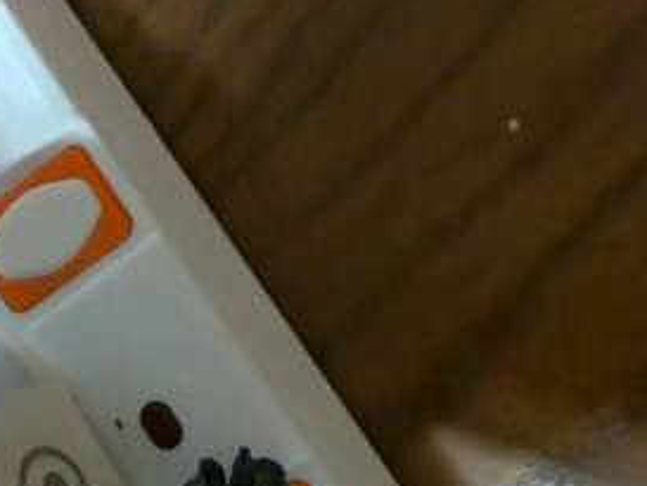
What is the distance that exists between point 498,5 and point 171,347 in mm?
60

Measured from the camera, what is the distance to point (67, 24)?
0.376 feet

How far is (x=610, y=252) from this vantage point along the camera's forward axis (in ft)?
0.333

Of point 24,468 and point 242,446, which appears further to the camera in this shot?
point 242,446

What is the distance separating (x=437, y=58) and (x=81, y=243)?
53mm

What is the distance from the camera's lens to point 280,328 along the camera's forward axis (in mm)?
112

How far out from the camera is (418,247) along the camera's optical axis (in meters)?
0.109

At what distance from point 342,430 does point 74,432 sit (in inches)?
1.53

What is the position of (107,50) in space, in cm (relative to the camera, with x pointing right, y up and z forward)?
(-3.5, 3.1, 12.0)

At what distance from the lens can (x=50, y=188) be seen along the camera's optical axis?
0.332 ft

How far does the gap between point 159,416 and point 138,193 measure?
0.098ft

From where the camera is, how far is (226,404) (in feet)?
0.324

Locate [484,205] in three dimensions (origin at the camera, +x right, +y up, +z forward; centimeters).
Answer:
(2.1, 0.5, 10.5)

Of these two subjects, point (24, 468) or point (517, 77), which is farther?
point (517, 77)

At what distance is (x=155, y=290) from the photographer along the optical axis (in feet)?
0.328

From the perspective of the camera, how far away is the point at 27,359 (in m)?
0.087

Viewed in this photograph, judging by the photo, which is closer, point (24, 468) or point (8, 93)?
point (24, 468)

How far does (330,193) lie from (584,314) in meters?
0.037

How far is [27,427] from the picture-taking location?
0.080 metres

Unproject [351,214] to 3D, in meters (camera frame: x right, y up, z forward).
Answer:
(0.004, 0.004, 0.111)
